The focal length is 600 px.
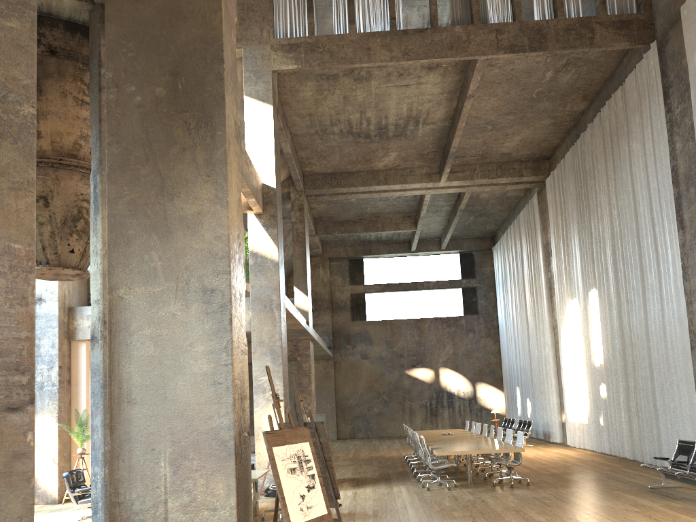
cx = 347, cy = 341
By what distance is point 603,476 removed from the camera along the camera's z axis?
12094 millimetres

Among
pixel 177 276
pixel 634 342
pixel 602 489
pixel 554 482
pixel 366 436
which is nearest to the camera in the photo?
pixel 177 276

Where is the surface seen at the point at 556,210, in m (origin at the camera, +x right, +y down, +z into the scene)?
(6.50, -4.10, 18.65)

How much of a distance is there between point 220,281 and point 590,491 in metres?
8.14

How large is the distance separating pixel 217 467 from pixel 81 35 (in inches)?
218

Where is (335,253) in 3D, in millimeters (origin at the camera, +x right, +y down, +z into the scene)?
(-610, -4263, 28963)

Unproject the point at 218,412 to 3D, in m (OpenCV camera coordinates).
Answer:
(-1.10, 0.60, 5.06)

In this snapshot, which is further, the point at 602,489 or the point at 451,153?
the point at 451,153

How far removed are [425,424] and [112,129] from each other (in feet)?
80.0

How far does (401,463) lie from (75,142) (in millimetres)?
11855

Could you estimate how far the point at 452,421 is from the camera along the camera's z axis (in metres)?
28.3

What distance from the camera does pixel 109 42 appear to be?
5438mm

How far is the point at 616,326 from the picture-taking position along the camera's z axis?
14.6 meters

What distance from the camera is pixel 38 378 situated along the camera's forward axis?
39.9 ft

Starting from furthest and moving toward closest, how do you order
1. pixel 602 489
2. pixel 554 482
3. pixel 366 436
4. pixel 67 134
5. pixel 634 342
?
pixel 366 436 → pixel 634 342 → pixel 554 482 → pixel 602 489 → pixel 67 134

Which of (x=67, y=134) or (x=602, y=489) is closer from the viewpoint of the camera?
(x=67, y=134)

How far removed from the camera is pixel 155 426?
16.6 ft

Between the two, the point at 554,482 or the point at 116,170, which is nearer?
the point at 116,170

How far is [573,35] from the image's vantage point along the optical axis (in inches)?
489

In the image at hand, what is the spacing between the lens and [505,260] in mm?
25857

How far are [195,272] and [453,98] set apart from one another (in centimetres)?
1224

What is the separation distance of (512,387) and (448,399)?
11.7ft

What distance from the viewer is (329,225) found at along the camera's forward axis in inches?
995
